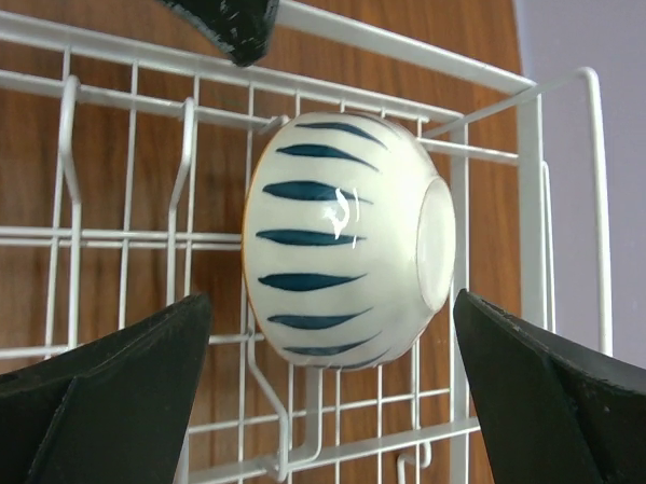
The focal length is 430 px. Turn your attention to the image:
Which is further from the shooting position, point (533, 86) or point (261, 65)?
point (261, 65)

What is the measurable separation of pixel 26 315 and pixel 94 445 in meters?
0.160

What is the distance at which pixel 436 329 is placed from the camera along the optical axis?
12.31 inches

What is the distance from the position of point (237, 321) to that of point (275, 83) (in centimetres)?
13.3

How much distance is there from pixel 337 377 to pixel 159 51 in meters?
0.207

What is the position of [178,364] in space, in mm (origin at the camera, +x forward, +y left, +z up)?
(119, 41, -35)

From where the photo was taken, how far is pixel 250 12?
132 mm

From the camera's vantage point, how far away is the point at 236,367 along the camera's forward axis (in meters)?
0.246

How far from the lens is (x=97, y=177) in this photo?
222 millimetres

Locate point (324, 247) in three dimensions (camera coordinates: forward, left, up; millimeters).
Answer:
(135, 0, -2)

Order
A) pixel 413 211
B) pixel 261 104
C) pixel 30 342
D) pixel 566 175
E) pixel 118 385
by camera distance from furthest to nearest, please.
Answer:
pixel 566 175, pixel 261 104, pixel 30 342, pixel 413 211, pixel 118 385

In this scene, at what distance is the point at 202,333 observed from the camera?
0.458ft

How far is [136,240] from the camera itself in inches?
8.85

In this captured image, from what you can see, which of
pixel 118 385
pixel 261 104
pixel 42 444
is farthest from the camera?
pixel 261 104

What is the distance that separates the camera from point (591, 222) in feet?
1.106

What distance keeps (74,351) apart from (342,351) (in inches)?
3.38

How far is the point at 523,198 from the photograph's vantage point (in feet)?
0.715

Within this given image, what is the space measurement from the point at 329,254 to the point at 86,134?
6.38 inches

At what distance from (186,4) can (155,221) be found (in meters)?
0.132

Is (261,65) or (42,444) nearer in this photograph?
(42,444)

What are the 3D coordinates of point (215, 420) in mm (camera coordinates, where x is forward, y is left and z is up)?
(238, 61, -101)

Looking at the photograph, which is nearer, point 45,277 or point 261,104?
point 45,277

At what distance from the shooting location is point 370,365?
16.4 centimetres
